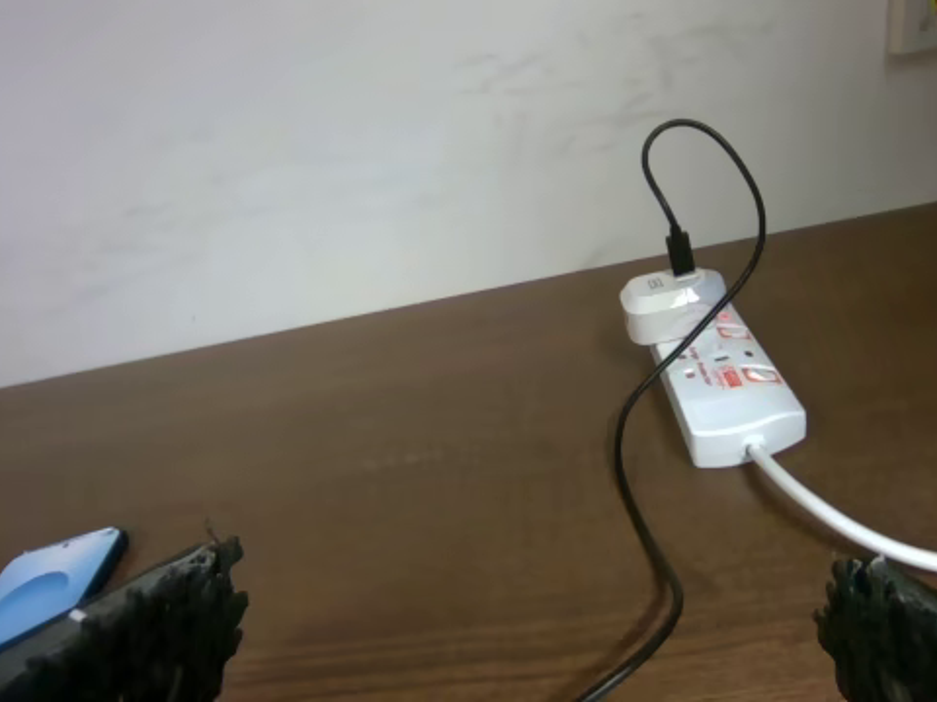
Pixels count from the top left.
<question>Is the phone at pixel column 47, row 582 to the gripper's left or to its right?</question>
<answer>left</answer>
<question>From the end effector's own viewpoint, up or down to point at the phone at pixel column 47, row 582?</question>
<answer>down</answer>
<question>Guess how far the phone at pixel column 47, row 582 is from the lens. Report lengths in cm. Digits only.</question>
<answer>36.8</answer>
